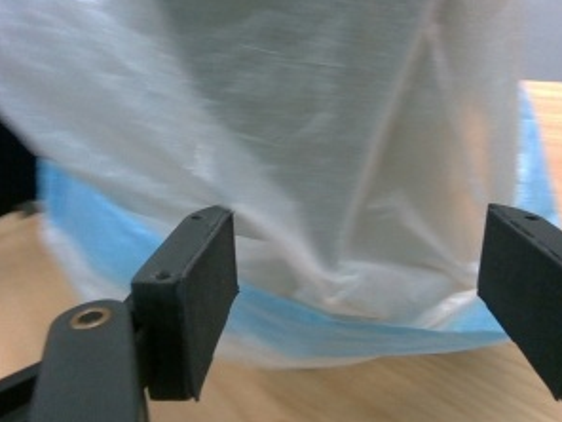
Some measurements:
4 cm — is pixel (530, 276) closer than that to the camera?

No.

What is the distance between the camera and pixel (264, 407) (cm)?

20.5 cm.

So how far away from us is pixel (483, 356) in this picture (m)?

0.196 m.

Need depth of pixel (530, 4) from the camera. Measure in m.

1.500 m.

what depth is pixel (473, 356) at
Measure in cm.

19.8 cm.

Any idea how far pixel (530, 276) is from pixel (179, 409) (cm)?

19.5 cm.

